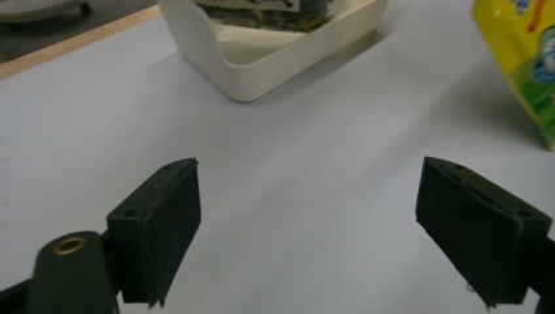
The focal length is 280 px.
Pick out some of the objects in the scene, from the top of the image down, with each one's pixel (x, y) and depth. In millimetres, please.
1. yellow green snack bag: [520, 34], 204 mm
2. white plastic basket: [246, 64], 225 mm

